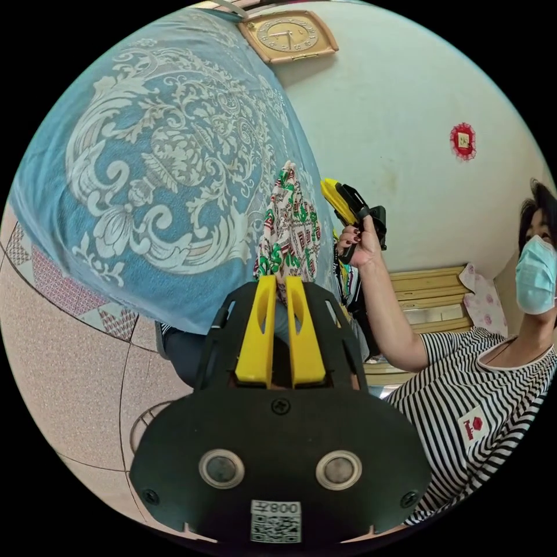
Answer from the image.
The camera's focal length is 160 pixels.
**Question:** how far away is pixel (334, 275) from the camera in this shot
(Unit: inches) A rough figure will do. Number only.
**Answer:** 48

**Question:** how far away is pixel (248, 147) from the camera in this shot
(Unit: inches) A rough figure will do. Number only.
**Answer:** 11

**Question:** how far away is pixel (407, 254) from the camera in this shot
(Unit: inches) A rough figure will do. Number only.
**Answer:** 67

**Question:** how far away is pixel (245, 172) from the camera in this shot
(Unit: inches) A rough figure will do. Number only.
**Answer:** 10

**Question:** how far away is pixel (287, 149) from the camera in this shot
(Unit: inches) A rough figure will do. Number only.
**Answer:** 20

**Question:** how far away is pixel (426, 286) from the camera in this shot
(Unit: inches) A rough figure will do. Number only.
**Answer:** 66

